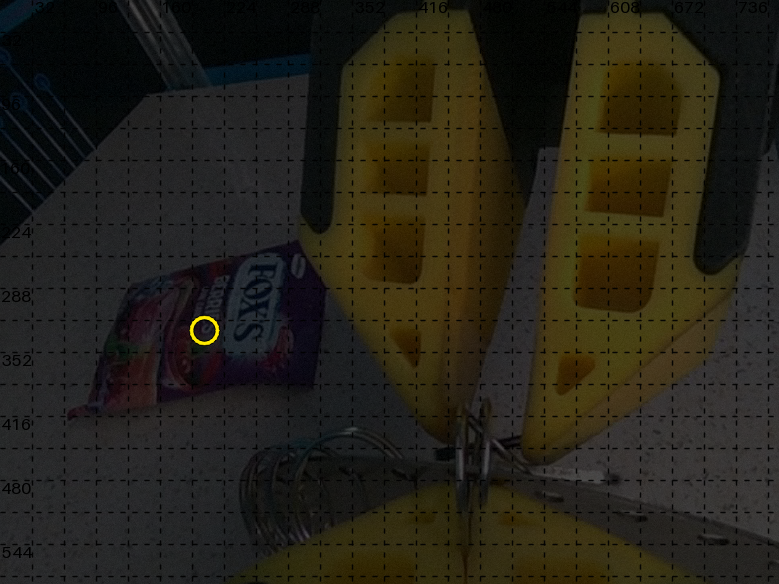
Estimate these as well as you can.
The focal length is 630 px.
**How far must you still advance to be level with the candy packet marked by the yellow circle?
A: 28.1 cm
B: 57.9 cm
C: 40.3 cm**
A

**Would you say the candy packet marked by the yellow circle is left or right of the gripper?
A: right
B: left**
B

